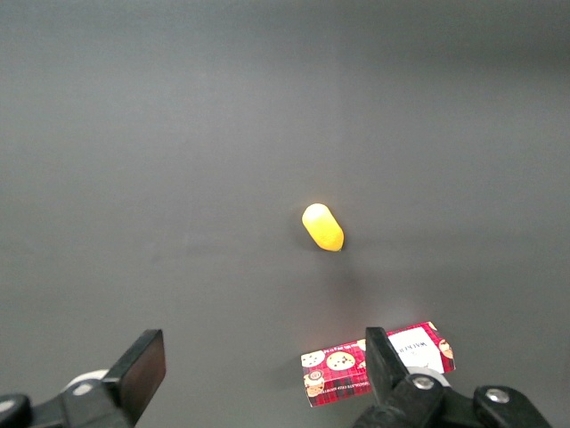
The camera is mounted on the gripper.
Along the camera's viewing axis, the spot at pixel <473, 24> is 0.530 metres out.
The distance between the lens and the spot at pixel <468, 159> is 0.568 metres.
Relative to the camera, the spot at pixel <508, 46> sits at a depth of 0.539 metres.
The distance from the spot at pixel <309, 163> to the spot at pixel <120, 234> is 0.339 metres.
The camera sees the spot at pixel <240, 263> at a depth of 0.594 metres.
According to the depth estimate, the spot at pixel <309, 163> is 0.566 metres from the camera.
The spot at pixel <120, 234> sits 0.582 metres from the camera.
